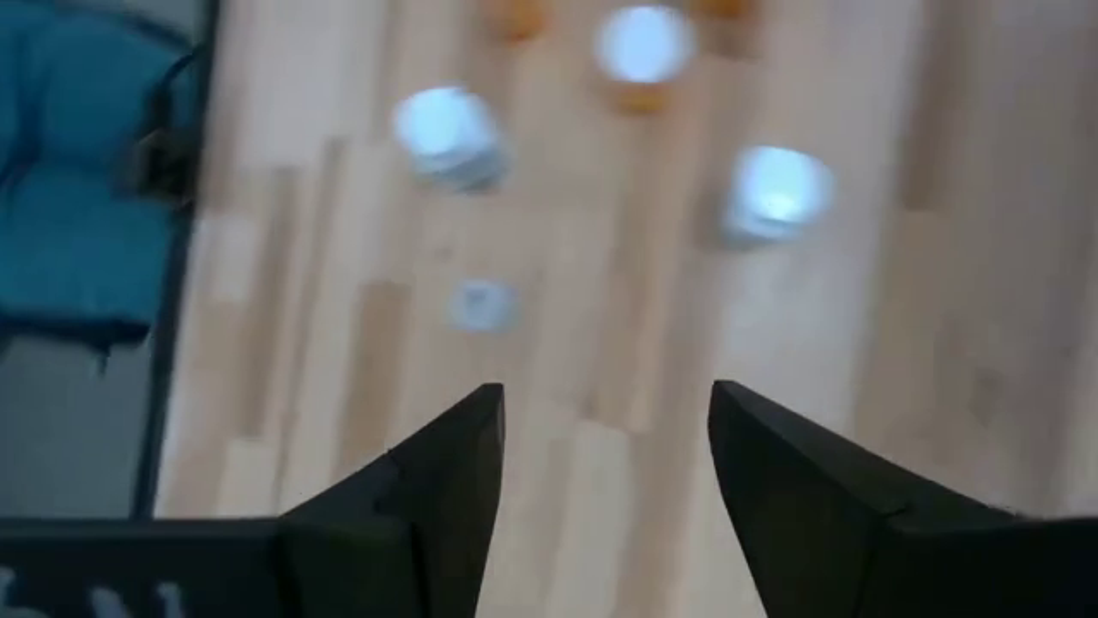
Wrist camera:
Between the white bottle @ 448,134 and the white cap @ 645,36, which would max() with key set to pixel x return, the white cap @ 645,36 or the white bottle @ 448,134?
[A] the white cap [B] the white bottle

[A] the white cap

Would 'it's to the right of the white cap @ 645,36' be a correct hint for locating the white bottle @ 448,134 in this photo?
[A] yes [B] no

[B] no

If a horizontal line swept down the image from its top edge, which would it touch first, the white bottle @ 448,134 or the white cap @ 645,36?
[A] the white bottle [B] the white cap

[B] the white cap

